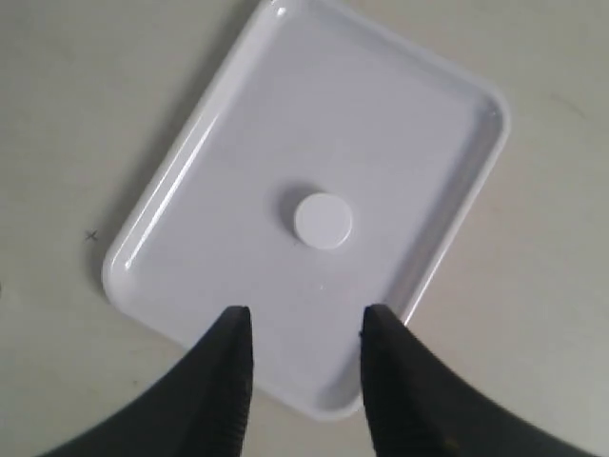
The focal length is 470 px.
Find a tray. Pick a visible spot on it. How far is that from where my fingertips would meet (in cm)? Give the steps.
Where the fingertips would meet: at (309, 341), depth ≈ 12.0 cm
Tray: at (381, 114), depth ≈ 33.5 cm
Ahead = object depth - fingertip depth = 33.5 - 12.0 = 21.5 cm
Right of the fingertips ≈ 5.4 cm
Down from the fingertips ≈ -10.2 cm
Distance = √(ahead² + right² + down²) = √(21.5² + 5.4² + (-10.2)²) = 24.4 cm
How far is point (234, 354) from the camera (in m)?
0.094
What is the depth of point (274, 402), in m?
0.317
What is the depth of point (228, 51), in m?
0.334
